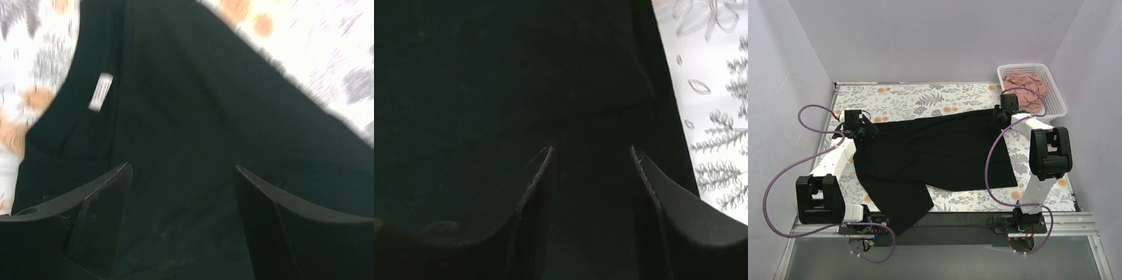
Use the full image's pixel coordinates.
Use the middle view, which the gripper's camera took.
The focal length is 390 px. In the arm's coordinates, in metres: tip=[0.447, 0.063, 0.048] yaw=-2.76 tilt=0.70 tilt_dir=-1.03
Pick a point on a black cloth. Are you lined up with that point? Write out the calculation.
Black cloth: at (447, 34)
Where the gripper would land if lowered straight down: (600, 136)
Gap right in the picture ~ -0.071 m
Gap up in the picture ~ 0.047 m
Picture right, in the arm's axes = (cos(yaw), sin(yaw)) = (cos(-2.76), sin(-2.76)) = (-0.928, -0.372)
Picture up, in the arm's axes = (-sin(yaw), cos(yaw)) = (0.372, -0.928)
Move = gap right * picture right + gap up * picture up = -0.071 * (-0.928, -0.372) + 0.047 * (0.372, -0.928) = (0.083, -0.017) m
Goal = tip + move = (0.447, 0.063) + (0.083, -0.017) = (0.530, 0.046) m
Length of the move = sqrt(0.083**2 + (-0.017)**2) = 0.085 m
Lined up (within 0.02 m)? 0.085 >= 0.02, so no
